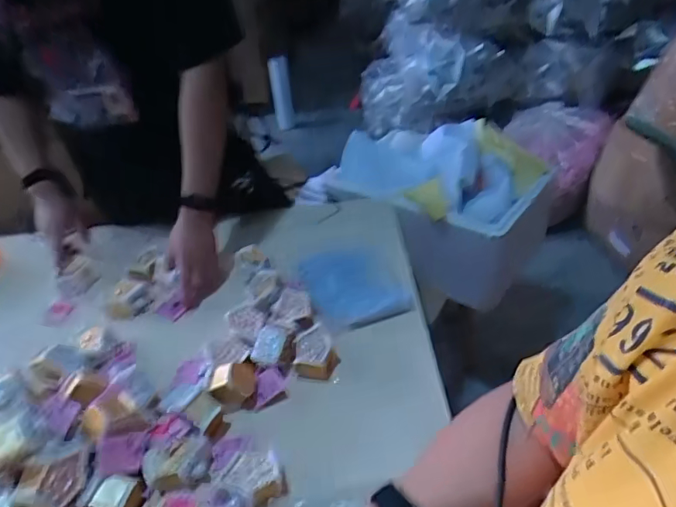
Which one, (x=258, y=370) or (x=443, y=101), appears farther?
(x=443, y=101)

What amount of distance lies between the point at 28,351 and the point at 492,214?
3.357 ft

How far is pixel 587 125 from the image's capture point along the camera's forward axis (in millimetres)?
2112

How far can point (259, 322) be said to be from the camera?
0.842 metres

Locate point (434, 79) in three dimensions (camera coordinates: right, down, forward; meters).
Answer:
(0.517, -0.939, 2.654)

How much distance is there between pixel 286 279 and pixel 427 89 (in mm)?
2087

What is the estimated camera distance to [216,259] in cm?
102.2

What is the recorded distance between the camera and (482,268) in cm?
116.6

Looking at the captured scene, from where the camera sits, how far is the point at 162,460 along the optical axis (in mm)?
649

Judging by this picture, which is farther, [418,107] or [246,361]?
[418,107]

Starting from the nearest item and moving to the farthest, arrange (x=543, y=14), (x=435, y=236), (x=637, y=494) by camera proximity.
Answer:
(x=637, y=494)
(x=435, y=236)
(x=543, y=14)

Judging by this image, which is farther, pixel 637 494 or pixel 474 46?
pixel 474 46

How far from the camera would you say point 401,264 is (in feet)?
3.316

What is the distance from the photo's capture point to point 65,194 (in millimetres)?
1036

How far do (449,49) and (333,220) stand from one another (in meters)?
1.786

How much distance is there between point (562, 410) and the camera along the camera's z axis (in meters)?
0.351

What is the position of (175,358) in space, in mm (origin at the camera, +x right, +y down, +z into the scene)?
(-283, 183, 855)

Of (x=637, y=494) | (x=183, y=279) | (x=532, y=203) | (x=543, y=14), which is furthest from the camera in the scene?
(x=543, y=14)

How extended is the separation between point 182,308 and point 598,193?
5.216 feet

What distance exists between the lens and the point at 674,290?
0.246 metres

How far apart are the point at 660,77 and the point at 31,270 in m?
1.874

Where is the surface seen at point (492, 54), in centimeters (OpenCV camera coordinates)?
(80.2, -103.1, 255.3)

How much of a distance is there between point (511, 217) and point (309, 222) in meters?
0.478
